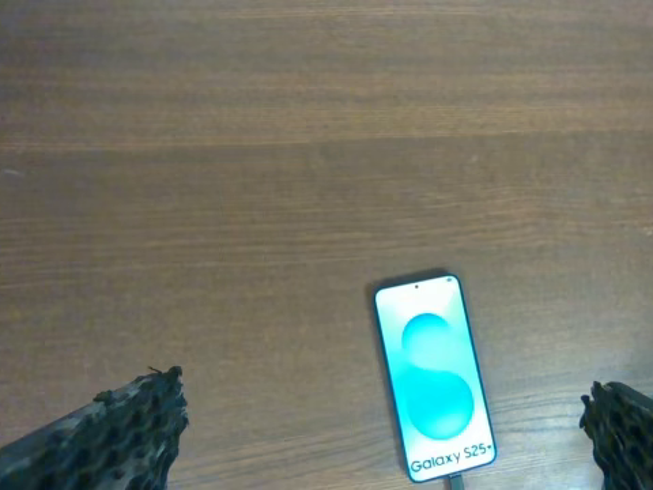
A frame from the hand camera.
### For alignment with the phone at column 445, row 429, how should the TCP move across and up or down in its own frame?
Shift 0.042m right and 0.218m down.

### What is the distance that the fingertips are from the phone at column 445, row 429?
0.289m from the fingertips.

